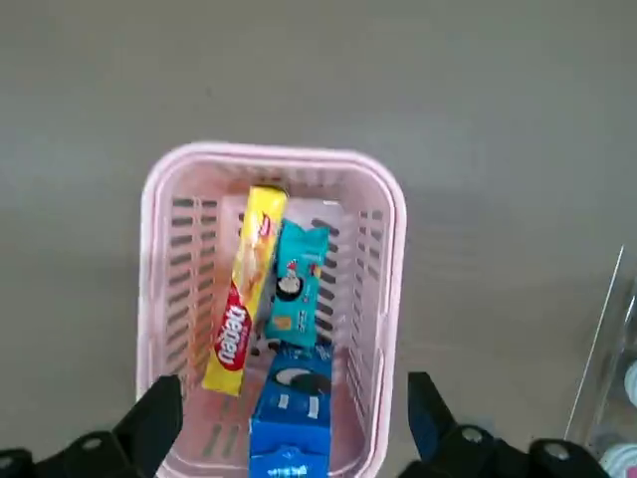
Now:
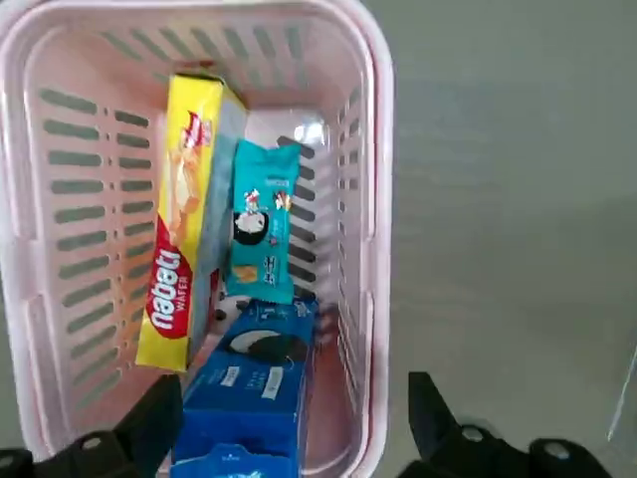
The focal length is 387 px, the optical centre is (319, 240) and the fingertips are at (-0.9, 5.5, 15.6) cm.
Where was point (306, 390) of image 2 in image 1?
[331, 414]
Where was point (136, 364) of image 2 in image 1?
[201, 388]
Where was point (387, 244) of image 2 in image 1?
[397, 318]
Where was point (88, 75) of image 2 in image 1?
[195, 183]
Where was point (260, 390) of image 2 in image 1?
[306, 411]
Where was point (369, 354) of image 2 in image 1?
[379, 392]
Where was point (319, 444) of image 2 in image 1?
[338, 454]
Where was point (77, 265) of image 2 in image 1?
[175, 314]
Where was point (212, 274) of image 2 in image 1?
[259, 322]
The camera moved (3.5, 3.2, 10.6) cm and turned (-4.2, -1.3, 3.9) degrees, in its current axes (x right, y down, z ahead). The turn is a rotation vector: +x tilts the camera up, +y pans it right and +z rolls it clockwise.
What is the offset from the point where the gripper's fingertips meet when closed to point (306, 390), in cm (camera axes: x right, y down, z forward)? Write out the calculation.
In image 1: (331, 414)
Lens distortion: small
Corrected for the turn = (331, 414) rotated by (4.2, 1.3, -3.9) degrees = (350, 380)
Disparity in x = 350 - 306 = 44 px
Pixels from centre = 350 - 319 = 31 px
Depth = (focal length × move right - pixels from centre × move ahead) / disparity = (387 × 3.5 - 31 × 10.6) / 44 = (1354.5 - 328.6) / 44 = 1025.9 / 44 = 23.3 cm
Right of the camera = (x - centre x) × depth / focal length = (306 - 319) × 23.3 / 387 = -0.8 cm
Down from the camera = (y - centre y) × depth / focal length = (390 - 240) × 23.3 / 387 = 9.0 cm
Offset = (right, down, depth) - fingertips = (-0.8, 9.0, 23.3) - (-0.9, 5.5, 15.6) = (0.1, 3.5, 7.7) cm
Between the fingers? no
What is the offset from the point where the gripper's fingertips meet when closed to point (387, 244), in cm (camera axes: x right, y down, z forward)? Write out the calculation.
In image 1: (397, 318)
Lens distortion: small
Corrected for the turn = (397, 318) rotated by (4.2, 1.3, -3.9) degrees = (409, 283)
Disparity in y = 283 - 244 = 39 px
Pixels from centre = 283 - 240 = 43 px
Depth = (focal length × move down - pixels from centre × move ahead) / disparity = (387 × 3.2 - 43 × 10.6) / 39 = (1238.4 - 455.8) / 39 = 782.6 / 39 = 20.1 cm
Right of the camera = (x - centre x) × depth / focal length = (387 - 319) × 20.1 / 387 = 3.5 cm
Down from the camera = (y - centre y) × depth / focal length = (244 - 240) × 20.1 / 387 = 0.2 cm
Offset = (right, down, depth) - fingertips = (3.5, 0.2, 20.1) - (-0.9, 5.5, 15.6) = (4.4, -5.3, 4.5) cm
Between the fingers? no
